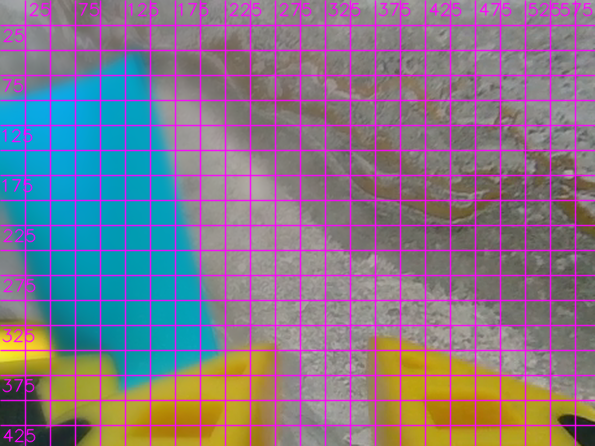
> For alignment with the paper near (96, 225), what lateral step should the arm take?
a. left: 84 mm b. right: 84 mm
a. left: 84 mm
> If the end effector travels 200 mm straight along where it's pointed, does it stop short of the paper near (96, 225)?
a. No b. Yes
a. No
